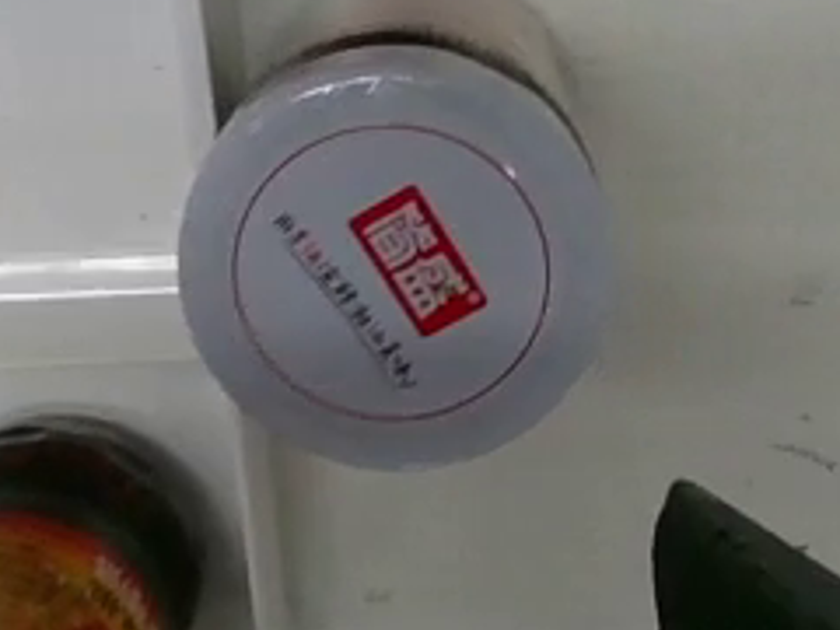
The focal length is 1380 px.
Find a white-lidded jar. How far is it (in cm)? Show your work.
Location: (397, 215)
Endpoints: (184, 286), (585, 159)
Apparent span = sqrt((585 - 184)**2 + (286 - 159)**2) = 421 px
True span ~ 5.8 cm
Distance from the camera = focal length * true span / apparent span = 1380 * 5.8 / 421 = 19.0 cm
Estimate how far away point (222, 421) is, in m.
0.30
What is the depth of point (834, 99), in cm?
26.8
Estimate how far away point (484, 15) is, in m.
0.24
